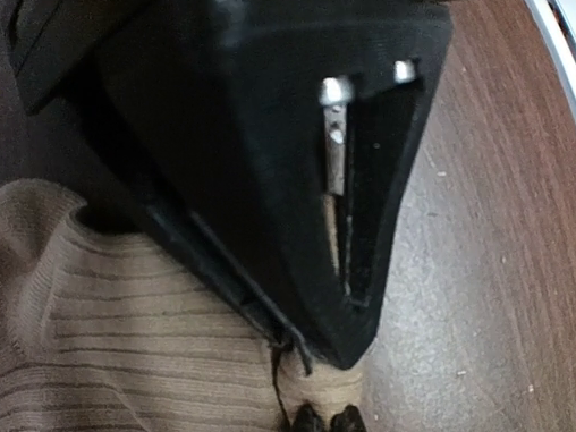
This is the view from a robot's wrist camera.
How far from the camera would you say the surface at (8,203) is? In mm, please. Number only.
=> 95
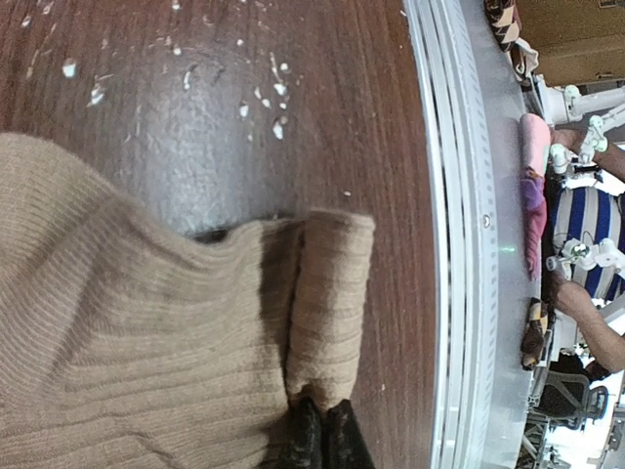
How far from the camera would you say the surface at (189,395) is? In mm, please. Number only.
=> 67
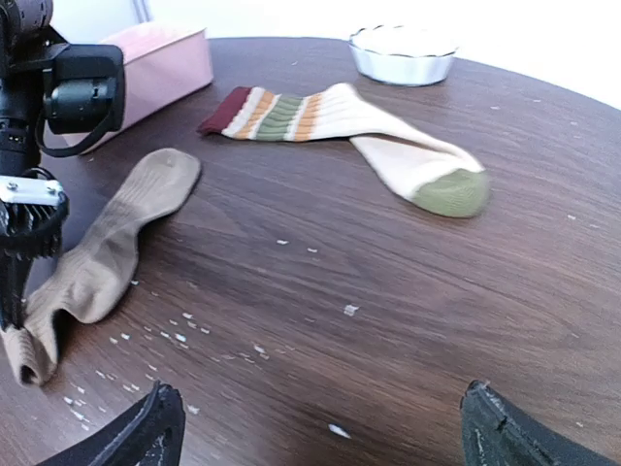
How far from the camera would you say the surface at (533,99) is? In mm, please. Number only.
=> 345
